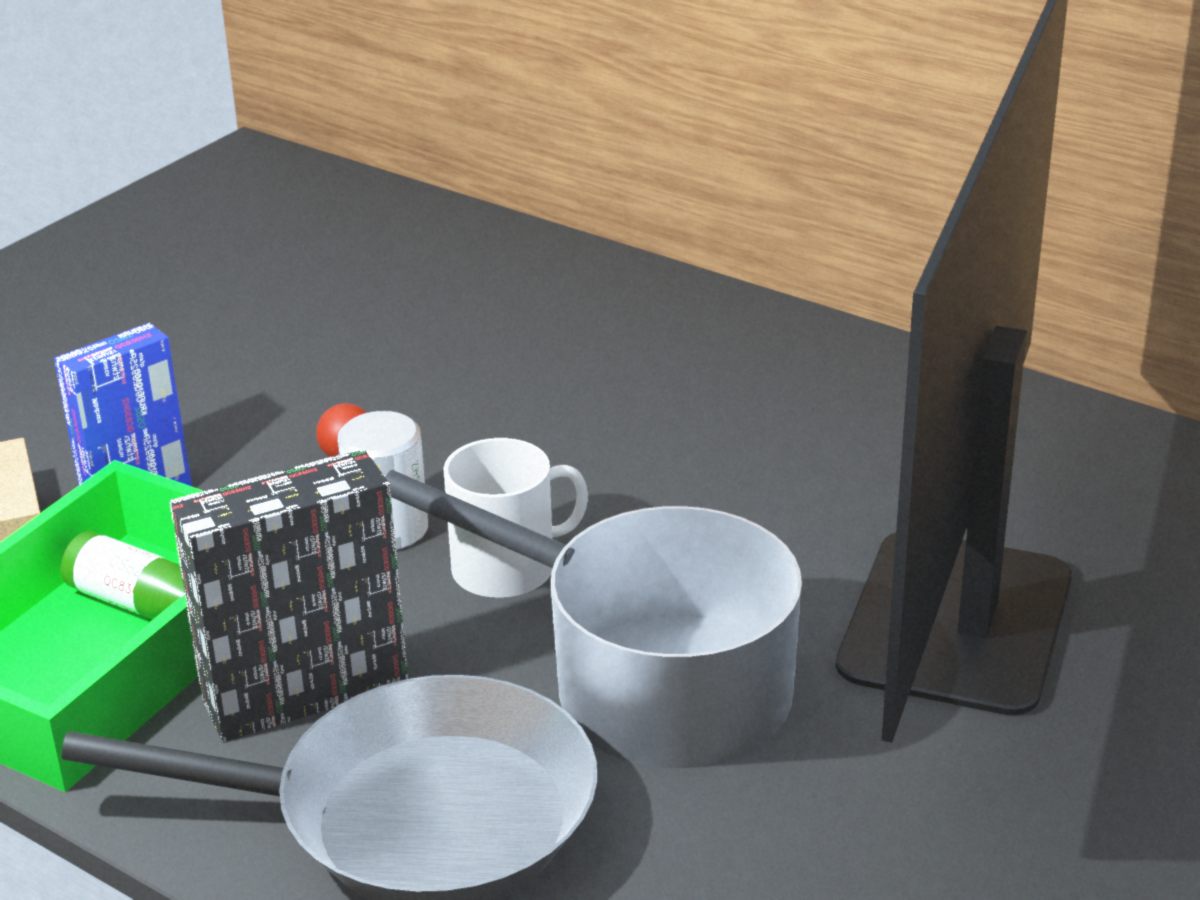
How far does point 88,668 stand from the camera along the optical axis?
174.4cm

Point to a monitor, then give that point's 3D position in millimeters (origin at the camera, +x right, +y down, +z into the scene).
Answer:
(970, 439), at (291, -8, 1622)

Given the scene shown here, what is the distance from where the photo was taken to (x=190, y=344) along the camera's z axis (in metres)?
2.20

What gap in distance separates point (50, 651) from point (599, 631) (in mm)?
470

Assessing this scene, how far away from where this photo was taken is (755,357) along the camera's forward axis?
2.15 metres

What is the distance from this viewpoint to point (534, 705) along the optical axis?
64.45 inches

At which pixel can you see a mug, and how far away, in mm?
(522,508), 1774 mm

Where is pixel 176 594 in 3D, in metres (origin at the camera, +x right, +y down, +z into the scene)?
(-0.363, 0.124, 1.765)

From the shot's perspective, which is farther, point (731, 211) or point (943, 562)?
point (731, 211)

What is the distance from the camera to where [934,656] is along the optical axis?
1.72 m

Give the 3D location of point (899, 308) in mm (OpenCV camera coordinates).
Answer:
(318, -150, 2187)

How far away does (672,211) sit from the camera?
231.0cm

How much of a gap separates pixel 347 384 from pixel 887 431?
0.56 meters

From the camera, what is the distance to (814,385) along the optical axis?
210.6cm

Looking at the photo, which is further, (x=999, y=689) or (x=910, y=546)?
(x=999, y=689)

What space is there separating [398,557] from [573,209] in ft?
2.18

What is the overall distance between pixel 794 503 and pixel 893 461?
121mm

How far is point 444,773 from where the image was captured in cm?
162.3

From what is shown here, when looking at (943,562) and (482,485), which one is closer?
(943,562)
